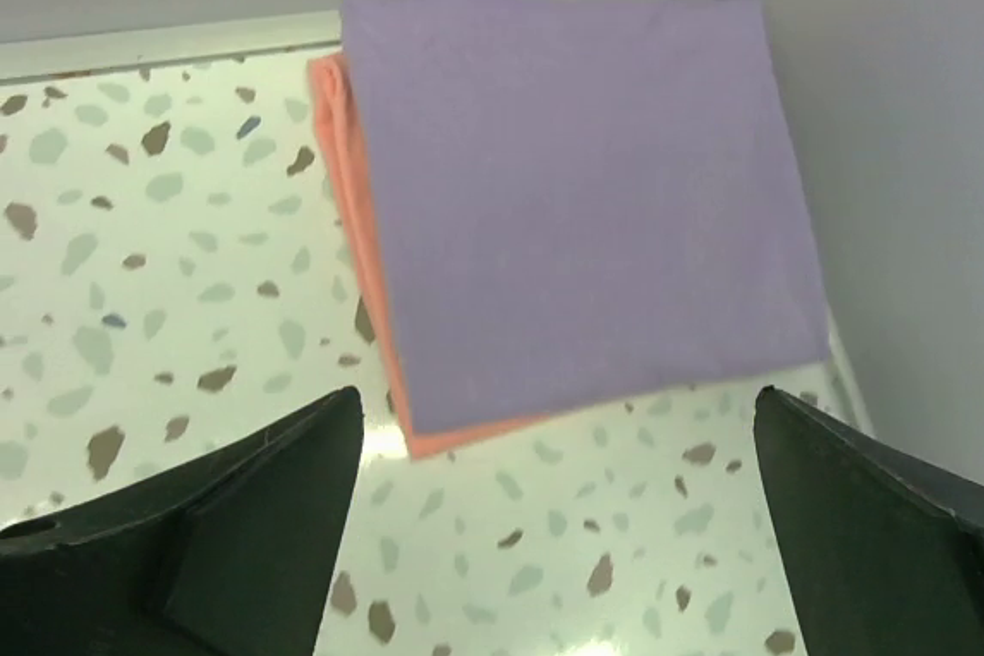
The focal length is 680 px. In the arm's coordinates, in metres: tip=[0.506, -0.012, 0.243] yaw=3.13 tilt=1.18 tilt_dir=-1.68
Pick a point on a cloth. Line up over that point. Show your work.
Cloth: at (589, 208)
Going straight down, the gripper lands at: (463, 479)
Gap right in the picture ≈ 0.053 m
Gap up in the picture ≈ 0.135 m
Picture right, in the arm's axes = (cos(yaw), sin(yaw)) = (cos(3.13), sin(3.13)) = (-1.000, 0.012)
Picture up, in the arm's axes = (-sin(yaw), cos(yaw)) = (-0.012, -1.000)
Move = gap right * picture right + gap up * picture up = 0.053 * (-1.000, 0.012) + 0.135 * (-0.012, -1.000) = (-0.055, -0.134) m
Goal = tip + move = (0.506, -0.012) + (-0.055, -0.134) = (0.451, -0.146) m
Length of the move = sqrt((-0.055)^2 + (-0.134)^2) = 0.145 m
Lined up before the move (within 0.02 m)? 0.145 >= 0.02, so no
